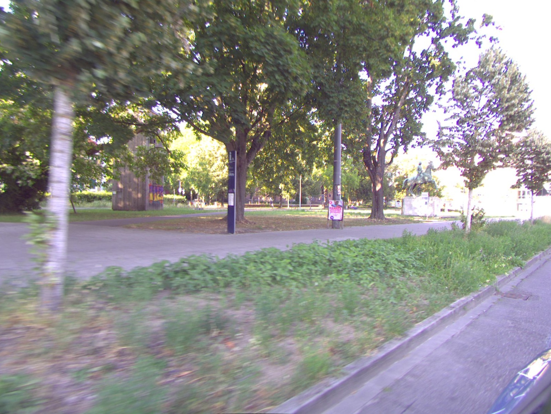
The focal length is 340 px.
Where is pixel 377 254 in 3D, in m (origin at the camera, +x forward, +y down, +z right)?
(7.75, 1.00, 2.24)

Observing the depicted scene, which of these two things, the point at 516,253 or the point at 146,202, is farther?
the point at 146,202

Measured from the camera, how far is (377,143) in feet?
79.6

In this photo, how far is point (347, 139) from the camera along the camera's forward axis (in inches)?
842

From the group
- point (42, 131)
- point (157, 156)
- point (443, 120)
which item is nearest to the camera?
point (42, 131)

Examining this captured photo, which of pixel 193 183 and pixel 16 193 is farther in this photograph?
pixel 193 183

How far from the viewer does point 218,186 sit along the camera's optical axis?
45413mm

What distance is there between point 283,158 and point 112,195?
14878mm

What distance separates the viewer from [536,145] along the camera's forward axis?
2281 cm

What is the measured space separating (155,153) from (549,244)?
22.4m

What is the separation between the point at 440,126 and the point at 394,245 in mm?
7816

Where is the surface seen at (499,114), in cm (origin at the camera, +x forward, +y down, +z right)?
(1344, -337, 844)

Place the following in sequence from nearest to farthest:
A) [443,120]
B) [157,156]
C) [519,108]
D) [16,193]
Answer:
[519,108] < [443,120] < [16,193] < [157,156]

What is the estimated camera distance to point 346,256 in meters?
7.02

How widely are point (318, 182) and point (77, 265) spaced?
56.6 meters

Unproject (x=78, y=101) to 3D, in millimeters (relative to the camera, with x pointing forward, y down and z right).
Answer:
(3534, -1082, -2125)

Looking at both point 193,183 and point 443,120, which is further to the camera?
point 193,183

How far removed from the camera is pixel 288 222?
58.7 ft

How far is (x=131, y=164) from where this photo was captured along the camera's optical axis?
22407 mm

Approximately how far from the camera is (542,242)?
11.4 meters

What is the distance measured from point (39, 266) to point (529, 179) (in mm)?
27475

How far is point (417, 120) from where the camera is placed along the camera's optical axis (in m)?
24.3

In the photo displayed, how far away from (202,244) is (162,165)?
1760cm
